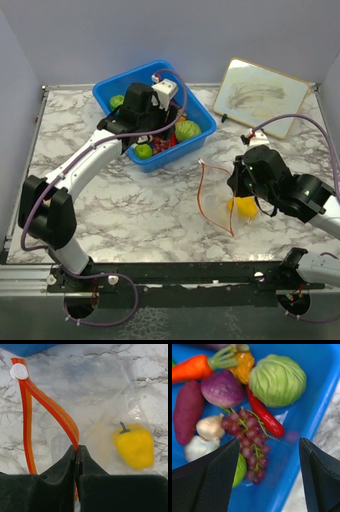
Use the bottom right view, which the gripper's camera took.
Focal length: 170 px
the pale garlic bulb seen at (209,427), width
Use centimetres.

4

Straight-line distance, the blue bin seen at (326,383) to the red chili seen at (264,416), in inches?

5

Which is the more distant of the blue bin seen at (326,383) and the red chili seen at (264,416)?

red chili

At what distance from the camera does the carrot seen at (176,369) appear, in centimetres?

29

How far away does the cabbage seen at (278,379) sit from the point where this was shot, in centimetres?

26

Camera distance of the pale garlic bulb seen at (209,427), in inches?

11

